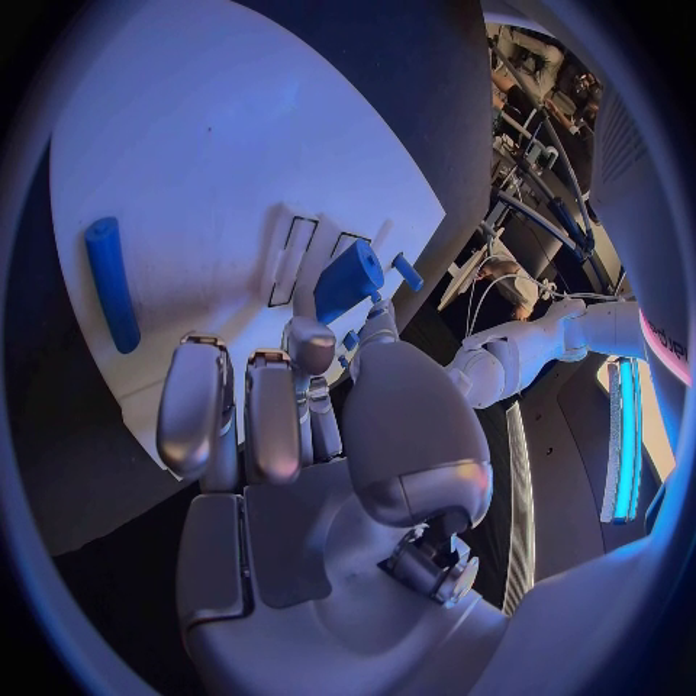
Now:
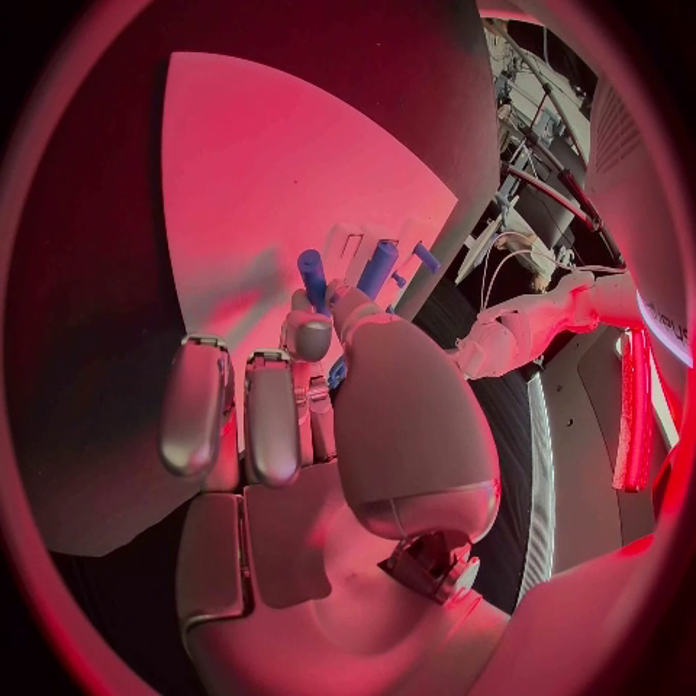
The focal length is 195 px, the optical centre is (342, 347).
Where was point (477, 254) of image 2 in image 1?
[461, 282]
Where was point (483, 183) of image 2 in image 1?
[473, 202]
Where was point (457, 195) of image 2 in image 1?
[445, 207]
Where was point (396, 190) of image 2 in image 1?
[370, 176]
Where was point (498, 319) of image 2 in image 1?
[484, 346]
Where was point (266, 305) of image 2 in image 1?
[183, 305]
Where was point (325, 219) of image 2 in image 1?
[263, 193]
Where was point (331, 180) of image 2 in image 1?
[270, 137]
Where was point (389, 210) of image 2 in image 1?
[360, 202]
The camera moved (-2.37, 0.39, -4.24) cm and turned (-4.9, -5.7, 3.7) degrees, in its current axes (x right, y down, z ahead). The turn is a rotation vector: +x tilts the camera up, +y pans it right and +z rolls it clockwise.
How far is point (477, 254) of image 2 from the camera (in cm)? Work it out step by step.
In image 1: (461, 282)
Lens distortion: too large to triangulate
Depth ≈ 132.9 cm
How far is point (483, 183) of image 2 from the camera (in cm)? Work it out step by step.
In image 1: (473, 202)
Lens distortion: too large to triangulate
Depth ≈ 32.0 cm
